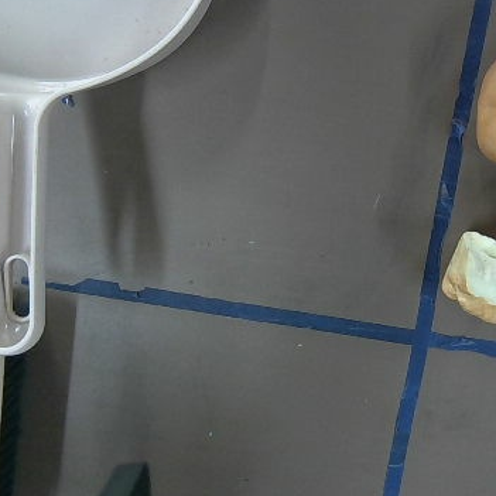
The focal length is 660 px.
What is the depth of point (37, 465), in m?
0.420
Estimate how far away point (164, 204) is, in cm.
39.7
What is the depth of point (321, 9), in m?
0.380
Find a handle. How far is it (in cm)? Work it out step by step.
Position in the image: (16, 139)
Endpoints: (10, 354), (13, 99)
Size in pixels = √((13 − 10)² + (354 − 99)²) = 255 px
Actual size ≈ 12.3 cm
Depth = focal length × actual size ÷ size in pixels = 660 × 12.3 ÷ 255 = 31.8 cm
